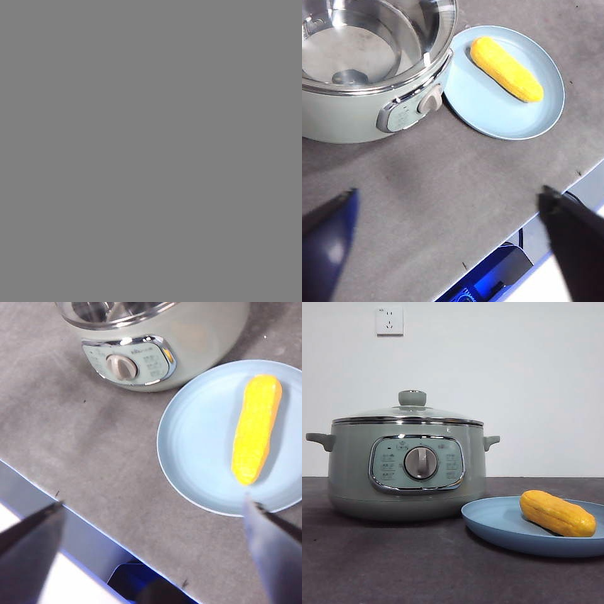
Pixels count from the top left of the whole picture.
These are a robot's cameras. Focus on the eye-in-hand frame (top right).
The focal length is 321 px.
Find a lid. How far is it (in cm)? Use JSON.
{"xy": [416, 4], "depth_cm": 40.8}
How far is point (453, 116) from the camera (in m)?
0.462
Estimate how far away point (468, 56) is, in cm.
50.6
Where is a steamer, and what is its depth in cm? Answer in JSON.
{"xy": [324, 113], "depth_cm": 31.9}
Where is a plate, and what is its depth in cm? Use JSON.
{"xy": [500, 113], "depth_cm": 47.5}
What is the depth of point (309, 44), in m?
0.411
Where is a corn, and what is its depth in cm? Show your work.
Location: (507, 68)
Edge pixels: (472, 41), (541, 100)
Apparent span = √((541 - 472)² + (100 - 41)²) = 91 px
Physical span ≈ 13.9 cm
Distance = focal length · physical span / apparent span = 321 · 13.9 / 91 = 49.0 cm
